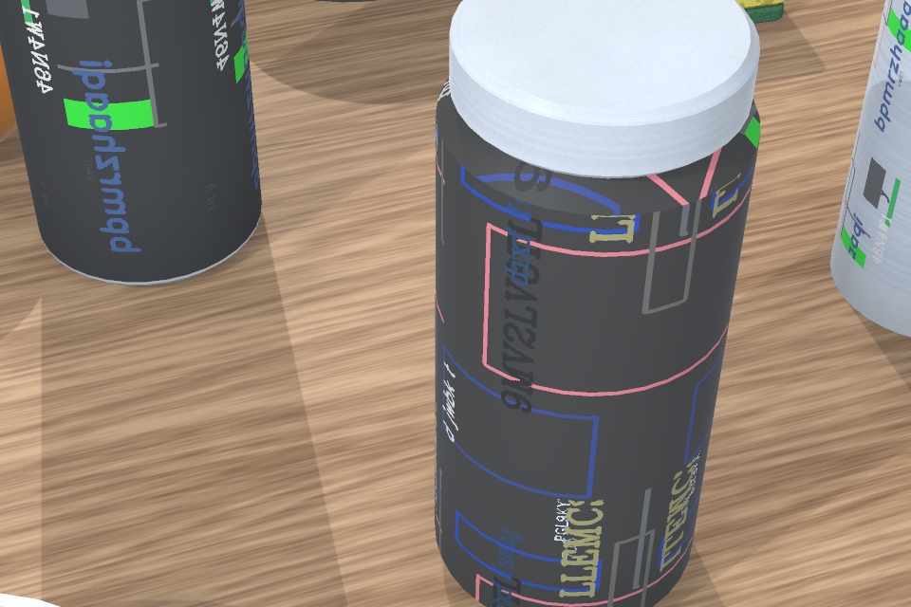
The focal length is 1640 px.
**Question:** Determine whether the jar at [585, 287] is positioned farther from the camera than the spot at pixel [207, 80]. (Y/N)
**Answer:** N

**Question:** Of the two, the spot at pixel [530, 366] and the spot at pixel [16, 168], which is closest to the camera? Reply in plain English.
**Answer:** Going with the spot at pixel [530, 366].

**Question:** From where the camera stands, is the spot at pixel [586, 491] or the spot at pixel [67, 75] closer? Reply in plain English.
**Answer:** I'd say the spot at pixel [586, 491].

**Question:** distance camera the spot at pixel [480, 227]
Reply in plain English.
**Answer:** Around 31.0 cm.

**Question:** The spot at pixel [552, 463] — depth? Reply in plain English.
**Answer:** 34.1 cm.

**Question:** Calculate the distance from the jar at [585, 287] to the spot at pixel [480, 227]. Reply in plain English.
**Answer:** Approximately 2.3 cm.

